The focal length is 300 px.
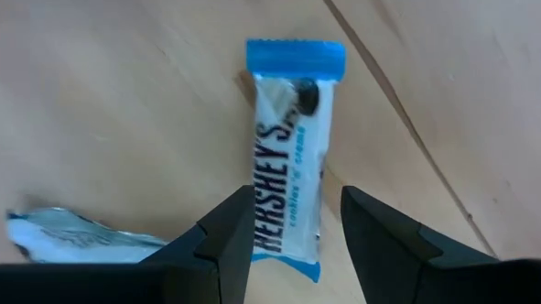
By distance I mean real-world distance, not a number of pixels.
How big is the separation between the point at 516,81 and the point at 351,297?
0.359 ft

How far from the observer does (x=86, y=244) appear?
12.3cm

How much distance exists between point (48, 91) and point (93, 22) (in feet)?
0.116

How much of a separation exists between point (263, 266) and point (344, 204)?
54mm

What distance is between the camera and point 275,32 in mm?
108

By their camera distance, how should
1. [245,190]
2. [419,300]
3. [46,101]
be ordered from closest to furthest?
[419,300], [245,190], [46,101]

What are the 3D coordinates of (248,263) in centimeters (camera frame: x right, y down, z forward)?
(-0.7, 3.5, 9.3)

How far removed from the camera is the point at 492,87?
0.104 meters

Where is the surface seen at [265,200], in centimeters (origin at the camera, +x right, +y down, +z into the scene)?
(-0.2, 1.8, 11.4)

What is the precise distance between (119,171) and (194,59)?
0.195 feet

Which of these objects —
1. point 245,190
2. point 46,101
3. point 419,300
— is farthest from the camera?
point 46,101

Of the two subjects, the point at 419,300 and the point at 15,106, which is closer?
the point at 419,300

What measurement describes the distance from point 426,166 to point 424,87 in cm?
3.1

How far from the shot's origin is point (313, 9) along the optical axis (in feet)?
0.343

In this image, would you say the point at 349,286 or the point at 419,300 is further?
the point at 349,286

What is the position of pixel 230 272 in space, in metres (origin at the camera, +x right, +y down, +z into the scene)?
(-0.009, 0.027, 0.067)

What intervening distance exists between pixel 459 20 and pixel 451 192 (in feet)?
0.210

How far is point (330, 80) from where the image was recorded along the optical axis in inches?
4.03

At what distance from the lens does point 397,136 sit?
11.3cm

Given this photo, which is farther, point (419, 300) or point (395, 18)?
point (395, 18)

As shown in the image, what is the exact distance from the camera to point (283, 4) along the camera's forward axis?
0.345 ft

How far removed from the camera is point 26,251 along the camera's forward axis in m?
0.125

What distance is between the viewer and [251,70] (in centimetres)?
10.6
